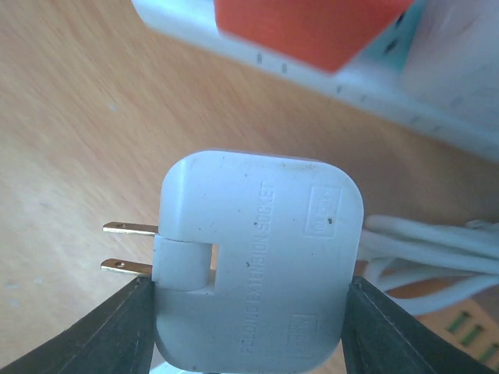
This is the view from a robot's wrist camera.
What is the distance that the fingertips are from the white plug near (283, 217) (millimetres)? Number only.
32
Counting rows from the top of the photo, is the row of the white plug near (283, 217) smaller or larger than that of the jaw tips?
smaller
